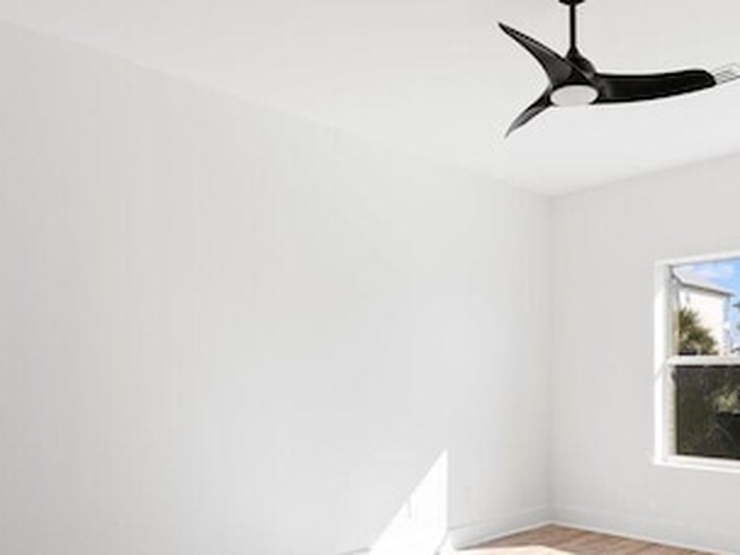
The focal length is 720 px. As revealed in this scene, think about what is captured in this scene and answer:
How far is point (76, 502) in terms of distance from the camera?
3377mm

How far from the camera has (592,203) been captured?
5558mm

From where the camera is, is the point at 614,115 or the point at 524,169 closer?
the point at 614,115

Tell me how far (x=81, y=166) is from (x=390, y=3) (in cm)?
161

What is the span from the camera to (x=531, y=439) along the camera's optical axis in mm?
5475

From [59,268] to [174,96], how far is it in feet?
3.45

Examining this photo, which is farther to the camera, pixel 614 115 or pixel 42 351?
pixel 614 115

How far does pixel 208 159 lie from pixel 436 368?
1.99m

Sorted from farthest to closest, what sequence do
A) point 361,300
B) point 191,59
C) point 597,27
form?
point 361,300, point 191,59, point 597,27

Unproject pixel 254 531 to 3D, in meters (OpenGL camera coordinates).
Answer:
(-0.61, -1.39, -3.89)

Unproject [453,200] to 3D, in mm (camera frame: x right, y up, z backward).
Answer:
(622, 531, -5170)

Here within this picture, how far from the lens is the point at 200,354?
3.84m

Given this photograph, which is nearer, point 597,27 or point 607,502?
point 597,27

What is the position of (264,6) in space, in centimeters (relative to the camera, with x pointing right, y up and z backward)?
(-40, 107, -316)

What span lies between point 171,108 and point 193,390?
141cm

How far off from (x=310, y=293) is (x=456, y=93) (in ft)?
4.57

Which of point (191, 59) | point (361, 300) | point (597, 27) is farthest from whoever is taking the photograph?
point (361, 300)

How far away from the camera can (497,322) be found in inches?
211

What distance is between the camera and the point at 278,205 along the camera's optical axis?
4231mm

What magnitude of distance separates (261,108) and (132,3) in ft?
3.49

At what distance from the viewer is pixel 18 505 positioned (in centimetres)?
323

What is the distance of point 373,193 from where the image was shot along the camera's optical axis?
469 cm

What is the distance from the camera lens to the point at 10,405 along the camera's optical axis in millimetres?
3266
